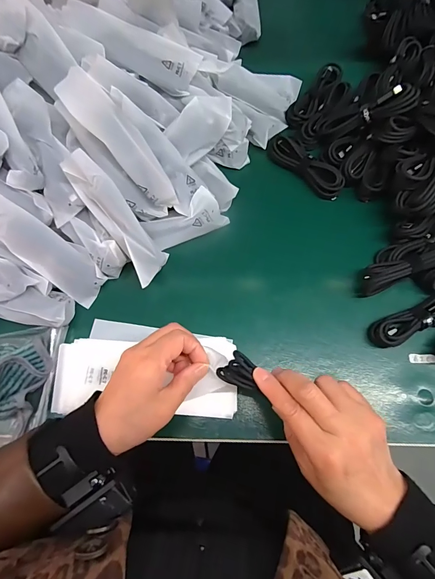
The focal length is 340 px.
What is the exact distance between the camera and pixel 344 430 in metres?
0.26

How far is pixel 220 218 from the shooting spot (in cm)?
40.7

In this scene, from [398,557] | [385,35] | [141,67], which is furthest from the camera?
[385,35]

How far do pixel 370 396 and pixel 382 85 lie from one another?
15.34 inches

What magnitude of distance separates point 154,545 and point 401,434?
0.848ft

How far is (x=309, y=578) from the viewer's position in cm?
20.3

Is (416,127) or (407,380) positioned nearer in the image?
(407,380)

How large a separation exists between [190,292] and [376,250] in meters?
0.23

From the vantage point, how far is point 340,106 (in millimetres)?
451

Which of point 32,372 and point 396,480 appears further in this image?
point 32,372

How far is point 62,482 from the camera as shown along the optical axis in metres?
0.26

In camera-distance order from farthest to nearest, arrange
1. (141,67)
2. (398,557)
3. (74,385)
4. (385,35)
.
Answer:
1. (385,35)
2. (141,67)
3. (74,385)
4. (398,557)

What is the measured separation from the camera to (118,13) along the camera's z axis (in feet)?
1.28

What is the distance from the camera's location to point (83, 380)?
34.8 centimetres

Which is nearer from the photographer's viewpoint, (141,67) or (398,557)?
(398,557)

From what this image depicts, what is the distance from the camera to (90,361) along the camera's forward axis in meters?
0.35

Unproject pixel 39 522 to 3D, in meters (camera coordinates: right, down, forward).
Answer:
(-0.139, 0.182, 0.262)

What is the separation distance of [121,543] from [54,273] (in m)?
0.27

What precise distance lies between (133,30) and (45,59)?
0.11 metres

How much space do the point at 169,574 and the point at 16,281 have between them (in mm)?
315

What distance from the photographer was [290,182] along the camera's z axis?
17.40 inches

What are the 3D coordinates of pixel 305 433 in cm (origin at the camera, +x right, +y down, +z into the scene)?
(6.9, 11.3, 26.2)

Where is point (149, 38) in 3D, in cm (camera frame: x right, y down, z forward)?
(-8.0, -29.6, 39.4)
